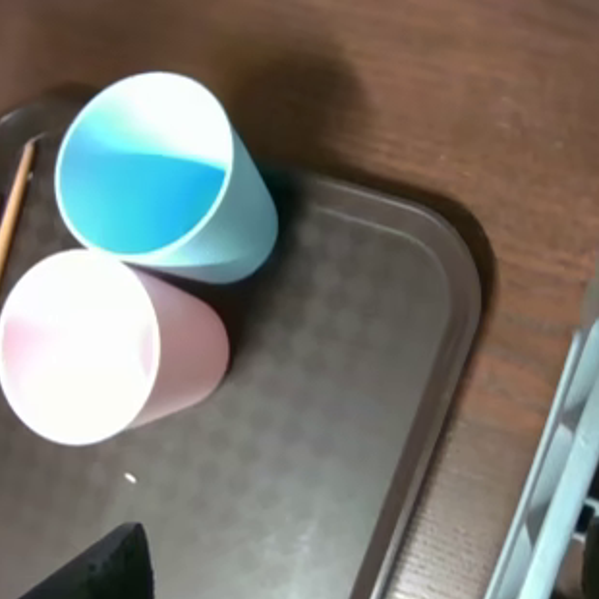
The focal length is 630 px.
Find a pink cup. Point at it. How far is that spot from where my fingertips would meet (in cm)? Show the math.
Where the fingertips would meet: at (371, 575), depth ≈ 9.5 cm
Pink cup: at (101, 395), depth ≈ 25.5 cm
Ahead = object depth - fingertip depth = 25.5 - 9.5 = 16.0 cm
Right of the fingertips ≈ -11.0 cm
Down from the fingertips ≈ -1.4 cm
Distance = √(ahead² + right² + down²) = √(16.0² + (-11.0)² + (-1.4)²) = 19.5 cm
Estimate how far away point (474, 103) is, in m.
0.30
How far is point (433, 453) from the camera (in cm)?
30.0
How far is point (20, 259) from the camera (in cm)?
35.7
